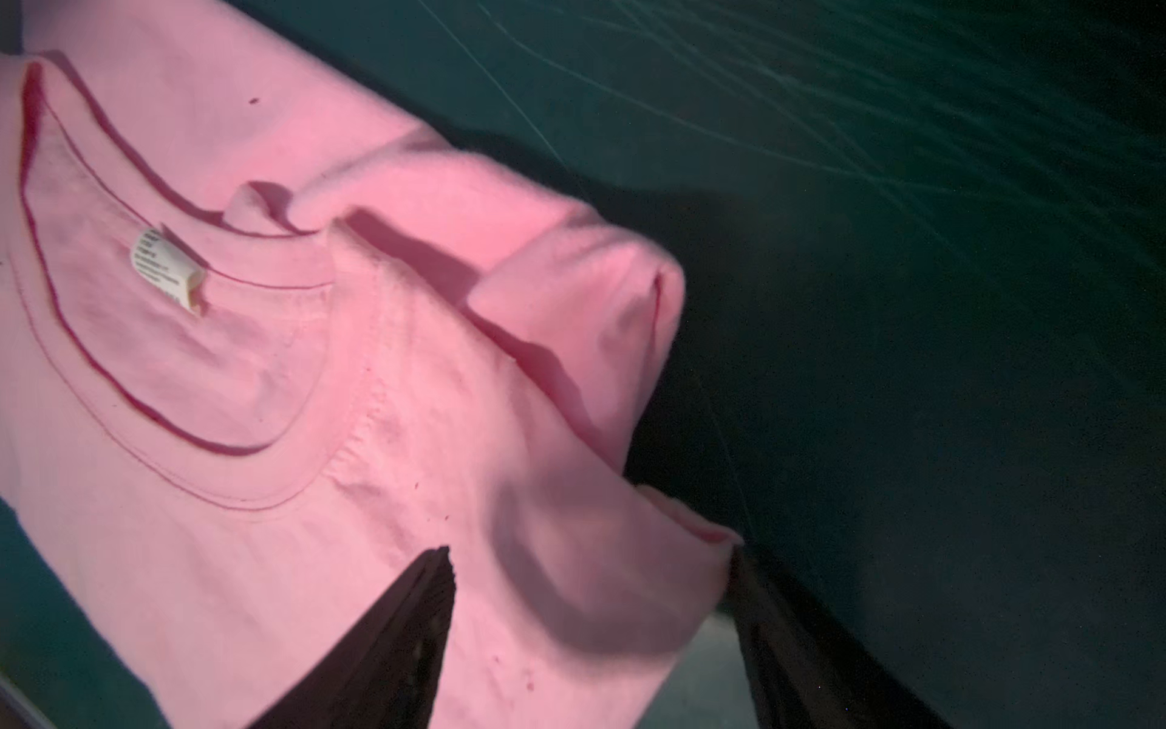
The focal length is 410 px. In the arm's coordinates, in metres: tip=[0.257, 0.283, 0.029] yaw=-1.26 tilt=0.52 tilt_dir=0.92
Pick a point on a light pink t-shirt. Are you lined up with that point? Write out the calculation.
Light pink t-shirt: pixel (395, 393)
Spot straight below the gripper: (589, 574)
Error right in the image ≈ -0.061 m
Error up in the image ≈ 0.039 m
Image right, in the arm's axes = (cos(yaw), sin(yaw)) = (cos(-1.26), sin(-1.26)) = (0.306, -0.952)
Image up, in the arm's axes = (-sin(yaw), cos(yaw)) = (0.952, 0.306)
Move = error right × image right + error up × image up = -0.061 × (0.306, -0.952) + 0.039 × (0.952, 0.306) = (0.018, 0.070) m
New position = tip + move = (0.257, 0.283) + (0.018, 0.070) = (0.275, 0.353) m
Length of the move = √(0.018² + 0.070²) = 0.072 m
Lined up (within 0.02 m)? 0.072 ≥ 0.02, so no
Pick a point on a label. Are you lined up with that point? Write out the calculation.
Label: pixel (160, 259)
Spot straight below the gripper: (589, 574)
Error right in the image ≈ -0.167 m
Error up in the image ≈ 0.081 m
Image right, in the arm's axes = (cos(yaw), sin(yaw)) = (cos(-1.26), sin(-1.26)) = (0.306, -0.952)
Image up, in the arm's axes = (-sin(yaw), cos(yaw)) = (0.952, 0.306)
Move = error right × image right + error up × image up = -0.167 × (0.306, -0.952) + 0.081 × (0.952, 0.306) = (0.026, 0.184) m
New position = tip + move = (0.257, 0.283) + (0.026, 0.184) = (0.283, 0.467) m
Length of the move = √(0.026² + 0.184²) = 0.186 m
Lined up (within 0.02 m)? 0.186 ≥ 0.02, so no
